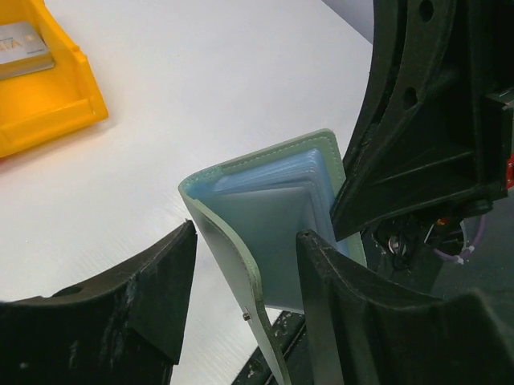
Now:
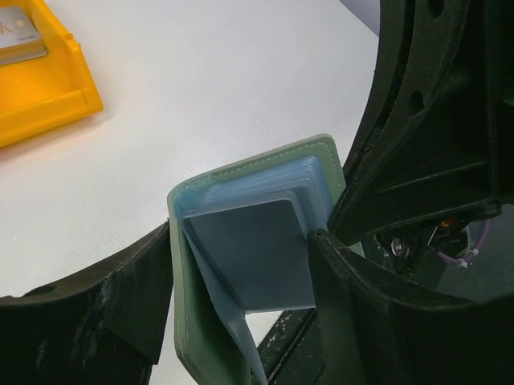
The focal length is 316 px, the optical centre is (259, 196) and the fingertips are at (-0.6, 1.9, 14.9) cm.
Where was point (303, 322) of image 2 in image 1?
[303, 318]
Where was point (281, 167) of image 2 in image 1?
[286, 159]
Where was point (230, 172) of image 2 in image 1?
[237, 164]
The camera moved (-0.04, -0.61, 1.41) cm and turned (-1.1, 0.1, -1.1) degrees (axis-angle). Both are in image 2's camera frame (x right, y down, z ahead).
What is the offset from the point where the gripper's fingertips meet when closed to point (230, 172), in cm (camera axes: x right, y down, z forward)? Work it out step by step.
Same point in image 1: (237, 164)
Lens distortion: too large to triangulate
Depth by eye ≈ 14.5 cm
Right of the camera = (x − centre x) × depth ÷ focal length = (230 − 259) × 14.5 ÷ 316 = -1.3 cm
Down from the camera = (y − centre y) × depth ÷ focal length = (172 − 196) × 14.5 ÷ 316 = -1.1 cm
From the fingertips = (right, down, depth) − fingertips = (-1.3, -1.1, 14.5) − (-0.6, 1.9, 14.9) = (-0.7, -3.0, -0.4) cm
Between the fingers? no
